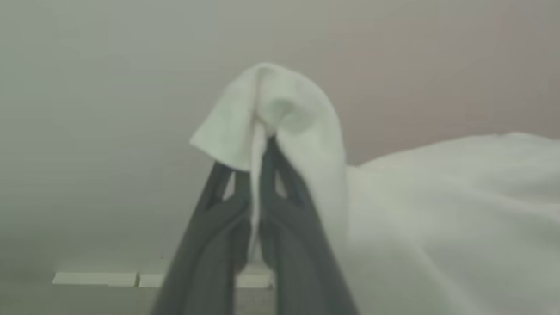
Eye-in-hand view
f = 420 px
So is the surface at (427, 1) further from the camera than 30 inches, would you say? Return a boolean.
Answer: False
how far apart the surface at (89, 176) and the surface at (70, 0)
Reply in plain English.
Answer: Going straight from the surface at (89, 176) to the surface at (70, 0) covers 6.7 inches.
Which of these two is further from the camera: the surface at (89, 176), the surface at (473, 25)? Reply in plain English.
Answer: Comparing the surface at (89, 176) with the surface at (473, 25), the object at greater depth is the surface at (89, 176).
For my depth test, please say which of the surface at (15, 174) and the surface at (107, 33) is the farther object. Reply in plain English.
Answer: When the surface at (15, 174) and the surface at (107, 33) are compared by camera distance, the farther is the surface at (15, 174).
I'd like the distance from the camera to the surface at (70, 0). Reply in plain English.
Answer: From the lens, the surface at (70, 0) is about 11.7 inches away.
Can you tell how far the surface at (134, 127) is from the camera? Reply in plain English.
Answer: The surface at (134, 127) lies at roughly 14.3 inches from the camera.
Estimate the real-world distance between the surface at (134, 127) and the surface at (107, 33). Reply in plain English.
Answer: The distance from the surface at (134, 127) to the surface at (107, 33) is 3.4 inches.
